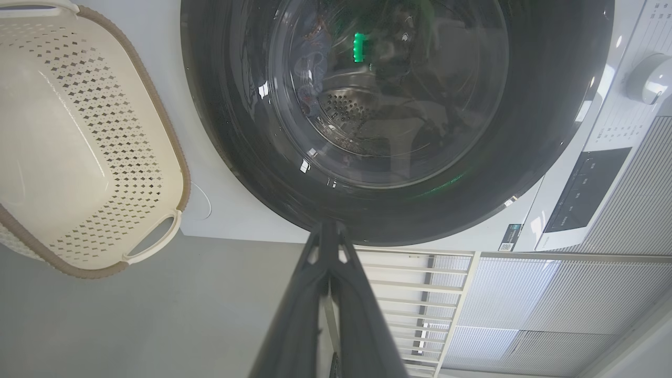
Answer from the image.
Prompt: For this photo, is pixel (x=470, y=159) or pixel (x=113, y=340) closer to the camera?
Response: Pixel (x=470, y=159).

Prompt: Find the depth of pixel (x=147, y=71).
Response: 34.9cm.

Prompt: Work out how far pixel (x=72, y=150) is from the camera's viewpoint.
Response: 36.0cm.

